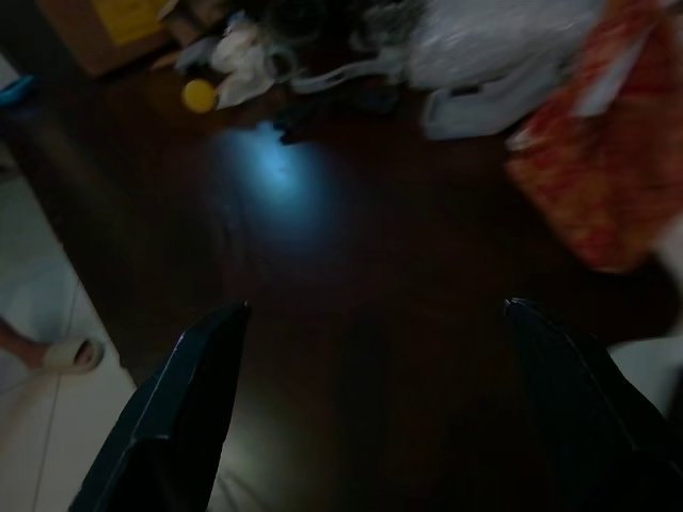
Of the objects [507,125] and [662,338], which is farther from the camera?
[507,125]

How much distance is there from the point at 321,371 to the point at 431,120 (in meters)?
0.21

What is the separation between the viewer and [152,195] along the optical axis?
13.70 inches

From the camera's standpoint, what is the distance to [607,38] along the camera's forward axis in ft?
0.55

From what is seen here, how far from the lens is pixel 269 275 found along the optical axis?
9.27 inches

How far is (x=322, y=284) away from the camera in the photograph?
220mm

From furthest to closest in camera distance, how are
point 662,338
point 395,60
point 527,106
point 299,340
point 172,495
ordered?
point 395,60
point 527,106
point 299,340
point 662,338
point 172,495

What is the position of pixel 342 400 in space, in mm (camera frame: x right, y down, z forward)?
(0, 60, 168)

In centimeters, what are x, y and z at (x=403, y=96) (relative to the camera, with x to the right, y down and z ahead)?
(5.0, -12.3, 34.3)

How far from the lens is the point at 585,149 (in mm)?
175

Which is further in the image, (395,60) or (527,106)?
(395,60)

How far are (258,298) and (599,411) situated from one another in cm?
17.7

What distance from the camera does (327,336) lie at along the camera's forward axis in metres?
0.19

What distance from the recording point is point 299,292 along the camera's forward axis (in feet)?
0.72

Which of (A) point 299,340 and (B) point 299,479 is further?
(A) point 299,340

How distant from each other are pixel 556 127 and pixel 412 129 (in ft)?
0.43

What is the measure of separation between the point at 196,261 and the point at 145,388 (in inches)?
7.90

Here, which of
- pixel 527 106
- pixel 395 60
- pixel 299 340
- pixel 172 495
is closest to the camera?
pixel 172 495

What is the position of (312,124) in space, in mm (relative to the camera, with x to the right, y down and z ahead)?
(-26, -105, 358)

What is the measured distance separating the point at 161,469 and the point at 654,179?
178mm

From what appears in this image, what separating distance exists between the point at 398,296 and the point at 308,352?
0.05 metres

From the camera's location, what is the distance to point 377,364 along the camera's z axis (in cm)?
17.6

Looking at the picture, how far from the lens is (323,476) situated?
0.15m
